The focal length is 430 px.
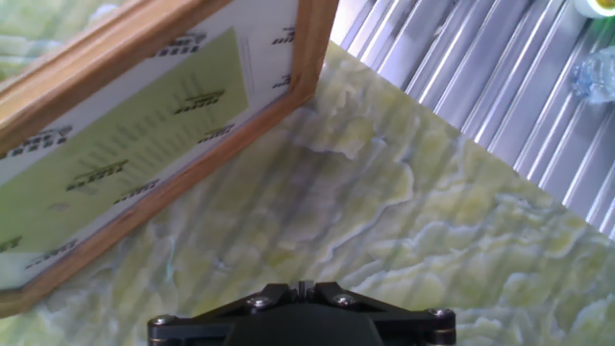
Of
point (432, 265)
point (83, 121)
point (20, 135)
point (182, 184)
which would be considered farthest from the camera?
point (432, 265)

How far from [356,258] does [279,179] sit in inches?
4.67

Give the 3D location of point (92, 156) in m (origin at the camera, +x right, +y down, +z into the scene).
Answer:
(-0.126, -0.008, 0.253)

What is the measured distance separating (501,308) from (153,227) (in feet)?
1.280

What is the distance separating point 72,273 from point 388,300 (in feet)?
1.019

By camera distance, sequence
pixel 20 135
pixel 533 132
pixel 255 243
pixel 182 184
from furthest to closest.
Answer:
pixel 533 132, pixel 255 243, pixel 182 184, pixel 20 135

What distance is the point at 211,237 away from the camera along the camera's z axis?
1.407 ft

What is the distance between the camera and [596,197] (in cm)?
53.1

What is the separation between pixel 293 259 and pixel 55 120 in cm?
29.2

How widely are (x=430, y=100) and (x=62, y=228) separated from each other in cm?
37.7

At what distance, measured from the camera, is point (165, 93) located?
0.249 metres

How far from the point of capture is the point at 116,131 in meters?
0.247

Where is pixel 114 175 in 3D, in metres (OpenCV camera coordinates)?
(-0.134, 0.004, 0.299)

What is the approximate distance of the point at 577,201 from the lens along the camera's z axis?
1.721 feet

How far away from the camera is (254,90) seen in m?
0.352

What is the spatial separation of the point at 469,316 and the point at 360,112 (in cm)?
25.8

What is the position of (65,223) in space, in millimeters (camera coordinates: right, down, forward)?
(-174, 39, 311)

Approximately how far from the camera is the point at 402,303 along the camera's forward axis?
0.472 metres

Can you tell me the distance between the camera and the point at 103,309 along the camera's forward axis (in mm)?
406

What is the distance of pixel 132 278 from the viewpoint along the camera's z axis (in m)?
0.412

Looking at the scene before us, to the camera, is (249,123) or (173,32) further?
(249,123)

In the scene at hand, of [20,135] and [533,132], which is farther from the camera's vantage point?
[533,132]

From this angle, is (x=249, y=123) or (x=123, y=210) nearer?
(x=123, y=210)
